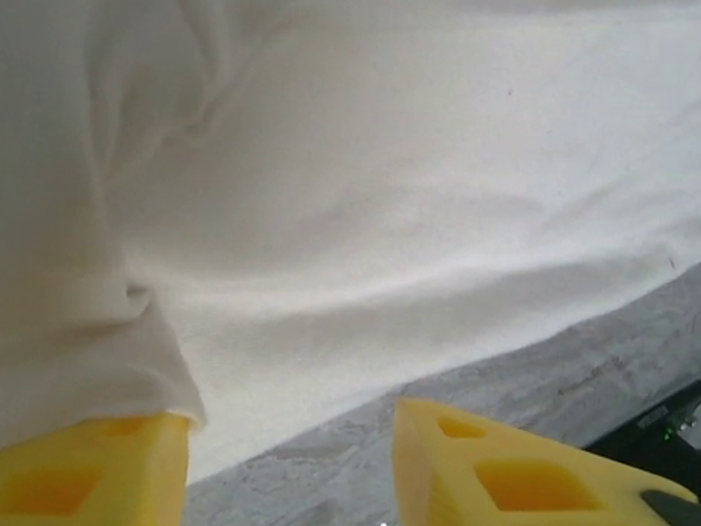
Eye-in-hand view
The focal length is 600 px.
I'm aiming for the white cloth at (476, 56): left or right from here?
right
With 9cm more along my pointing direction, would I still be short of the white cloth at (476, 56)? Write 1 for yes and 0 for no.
0
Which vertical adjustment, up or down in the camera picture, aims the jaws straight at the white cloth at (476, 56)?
up
